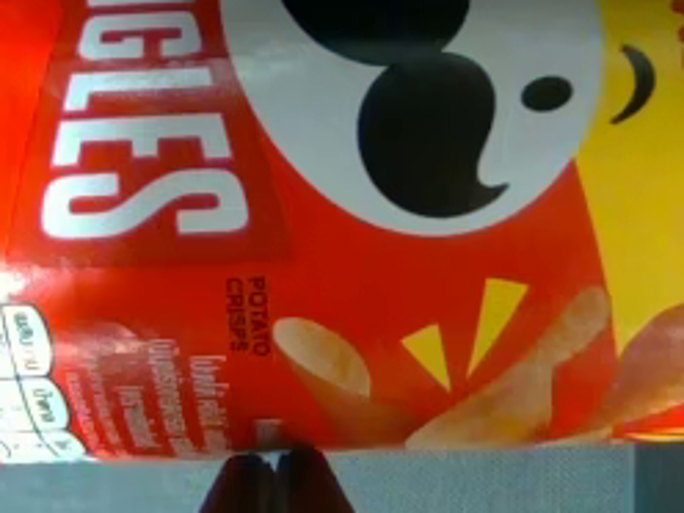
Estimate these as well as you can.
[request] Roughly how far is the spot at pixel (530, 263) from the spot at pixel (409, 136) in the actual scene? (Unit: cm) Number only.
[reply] 1.6
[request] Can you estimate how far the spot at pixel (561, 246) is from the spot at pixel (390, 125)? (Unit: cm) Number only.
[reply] 1.9
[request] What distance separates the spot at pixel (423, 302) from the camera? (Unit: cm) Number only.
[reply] 8.4
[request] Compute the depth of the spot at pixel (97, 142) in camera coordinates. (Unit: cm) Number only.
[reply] 7.9
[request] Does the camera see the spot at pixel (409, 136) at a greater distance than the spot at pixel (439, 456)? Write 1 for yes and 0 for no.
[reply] 0
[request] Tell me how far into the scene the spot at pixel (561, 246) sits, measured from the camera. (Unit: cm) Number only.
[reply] 8.3
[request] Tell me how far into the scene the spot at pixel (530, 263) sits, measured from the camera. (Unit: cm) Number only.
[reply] 8.4
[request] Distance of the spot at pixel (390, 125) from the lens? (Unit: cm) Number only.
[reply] 8.2
